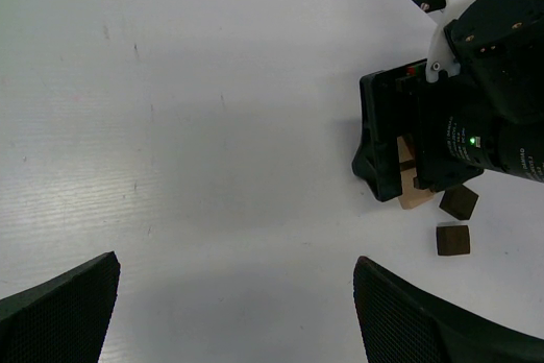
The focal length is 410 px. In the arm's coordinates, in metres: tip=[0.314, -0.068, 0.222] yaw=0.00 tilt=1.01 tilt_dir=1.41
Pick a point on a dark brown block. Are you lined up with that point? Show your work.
Dark brown block: pixel (453, 241)
Going straight down, the gripper lands at: (184, 258)
Error right in the image ≈ 0.269 m
Error up in the image ≈ 0.018 m
Image right, in the arm's axes = (cos(yaw), sin(yaw)) = (cos(0.00), sin(0.00)) = (1.000, 0.000)
Image up, in the arm's axes = (-sin(yaw), cos(yaw)) = (0.000, 1.000)
Move = error right × image right + error up × image up = 0.269 × (1.000, 0.000) + 0.018 × (0.000, 1.000) = (0.269, 0.018) m
Target = tip + move = (0.314, -0.068) + (0.269, 0.018) = (0.583, -0.050) m
Length of the move = √(0.269² + 0.018²) = 0.270 m
Lined up (within 0.02 m)? 0.270 ≥ 0.02, so no
